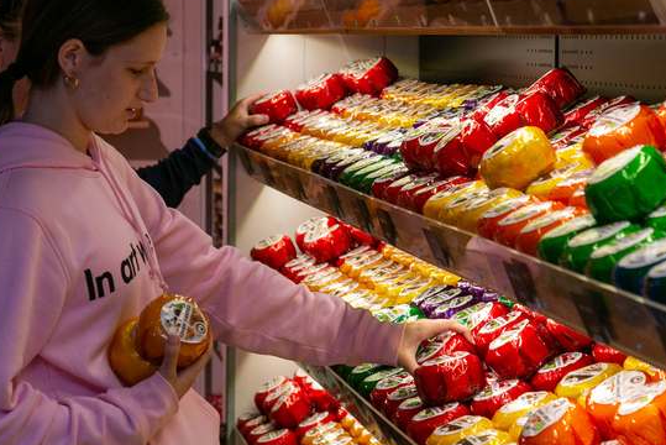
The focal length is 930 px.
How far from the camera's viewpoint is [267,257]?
2.84 meters

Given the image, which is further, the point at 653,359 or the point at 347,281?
the point at 347,281

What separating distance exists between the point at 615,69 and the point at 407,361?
74 cm

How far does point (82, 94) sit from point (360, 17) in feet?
2.11

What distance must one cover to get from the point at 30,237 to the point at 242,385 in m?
1.63

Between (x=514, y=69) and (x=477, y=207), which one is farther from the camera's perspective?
(x=514, y=69)

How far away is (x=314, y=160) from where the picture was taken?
2185 mm

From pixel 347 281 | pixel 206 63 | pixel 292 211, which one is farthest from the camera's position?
pixel 206 63

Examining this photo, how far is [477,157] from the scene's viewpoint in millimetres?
1618

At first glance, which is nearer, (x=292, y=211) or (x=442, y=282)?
(x=442, y=282)

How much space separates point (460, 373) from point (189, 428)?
0.51 meters

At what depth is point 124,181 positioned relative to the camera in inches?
72.5

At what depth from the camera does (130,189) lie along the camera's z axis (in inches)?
73.9

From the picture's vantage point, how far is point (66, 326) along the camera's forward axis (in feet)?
4.90

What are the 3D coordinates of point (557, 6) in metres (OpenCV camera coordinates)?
(0.29, -0.28, 1.19)

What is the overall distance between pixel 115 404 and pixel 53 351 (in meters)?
0.13

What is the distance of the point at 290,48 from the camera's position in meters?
2.91

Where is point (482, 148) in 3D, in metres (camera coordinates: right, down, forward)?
(0.26, -0.13, 1.61)

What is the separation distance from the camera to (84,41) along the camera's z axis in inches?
60.1

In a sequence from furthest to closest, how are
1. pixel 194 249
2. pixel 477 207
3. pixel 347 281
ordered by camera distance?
pixel 347 281 > pixel 194 249 > pixel 477 207

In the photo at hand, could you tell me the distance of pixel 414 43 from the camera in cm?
286

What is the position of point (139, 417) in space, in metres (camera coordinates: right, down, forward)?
(-0.31, 0.31, 1.48)

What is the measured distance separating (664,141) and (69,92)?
958mm
